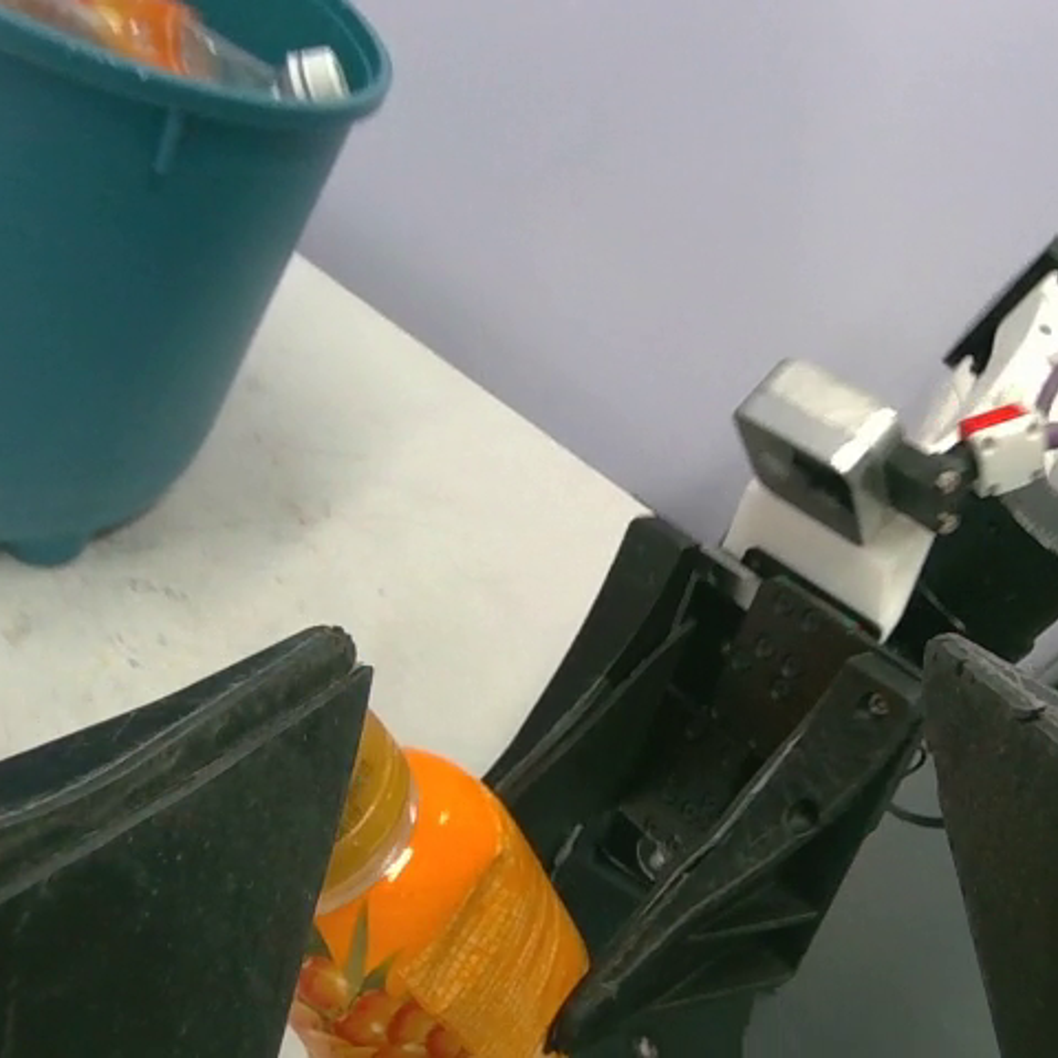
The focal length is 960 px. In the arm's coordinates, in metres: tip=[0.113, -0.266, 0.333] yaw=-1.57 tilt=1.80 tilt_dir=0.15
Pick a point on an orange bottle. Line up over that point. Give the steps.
Orange bottle: pixel (444, 964)
Going straight down, the gripper lands at: (440, 887)
Offset right in the picture ≈ 0.007 m
Offset up in the picture ≈ -0.008 m
Picture right, in the arm's axes = (cos(yaw), sin(yaw)) = (cos(-1.57), sin(-1.57)) = (0.001, -1.000)
Picture up, in the arm's axes = (-sin(yaw), cos(yaw)) = (1.000, 0.001)
Move = offset right · picture right + offset up · picture up = 0.007 · (0.001, -1.000) + (-0.008) · (1.000, 0.001) = (-0.008, -0.007) m
Goal = tip + move = (0.113, -0.266) + (-0.008, -0.007) = (0.105, -0.273) m
Length of the move = √((-0.008)² + (-0.007)²) = 0.011 m
Already lined up (within 0.02 m)? 0.011 < 0.02, so yes
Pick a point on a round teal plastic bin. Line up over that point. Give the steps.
Round teal plastic bin: pixel (29, 203)
Going straight down, the gripper lands at: (440, 887)
Offset right in the picture ≈ -0.189 m
Offset up in the picture ≈ 0.218 m
Picture right, in the arm's axes = (cos(yaw), sin(yaw)) = (cos(-1.57), sin(-1.57)) = (0.001, -1.000)
Picture up, in the arm's axes = (-sin(yaw), cos(yaw)) = (1.000, 0.001)
Move = offset right · picture right + offset up · picture up = -0.189 · (0.001, -1.000) + 0.218 · (1.000, 0.001) = (0.218, 0.189) m
Goal = tip + move = (0.113, -0.266) + (0.218, 0.189) = (0.331, -0.077) m
Length of the move = √(0.218² + 0.189²) = 0.289 m
Already lined up (within 0.02 m)? 0.289 ≥ 0.02, so no
